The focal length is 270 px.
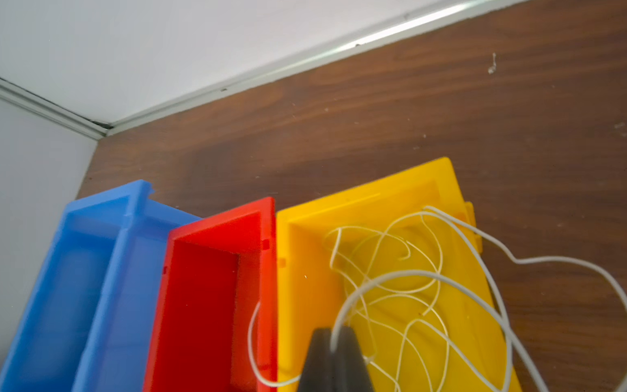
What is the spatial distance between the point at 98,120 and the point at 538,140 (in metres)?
0.81

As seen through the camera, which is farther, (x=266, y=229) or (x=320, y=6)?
(x=320, y=6)

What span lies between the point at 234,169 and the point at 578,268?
0.35m

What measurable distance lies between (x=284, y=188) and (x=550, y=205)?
235 mm

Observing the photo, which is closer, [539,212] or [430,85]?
[539,212]

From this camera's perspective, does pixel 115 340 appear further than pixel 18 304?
No

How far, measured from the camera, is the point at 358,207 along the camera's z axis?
0.602 feet

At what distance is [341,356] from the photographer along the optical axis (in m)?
0.08

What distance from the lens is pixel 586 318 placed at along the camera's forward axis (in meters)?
0.16

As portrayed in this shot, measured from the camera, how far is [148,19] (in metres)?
0.37

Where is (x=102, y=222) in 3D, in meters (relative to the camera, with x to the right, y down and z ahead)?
(-0.250, 0.029, 0.331)

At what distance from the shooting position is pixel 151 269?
245 mm

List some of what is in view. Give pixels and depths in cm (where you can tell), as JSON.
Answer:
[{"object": "red plastic bin", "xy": [210, 322], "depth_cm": 25.8}, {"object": "yellow plastic bin", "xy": [307, 280], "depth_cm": 19.1}, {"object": "thin white wire", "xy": [551, 257]}]

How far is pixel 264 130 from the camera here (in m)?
0.37

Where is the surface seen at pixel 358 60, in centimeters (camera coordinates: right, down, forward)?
(5.6, -15.4, 32.5)

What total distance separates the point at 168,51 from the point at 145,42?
1.21 inches

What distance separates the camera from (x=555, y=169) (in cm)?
19.0

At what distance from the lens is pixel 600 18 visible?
8.16 inches
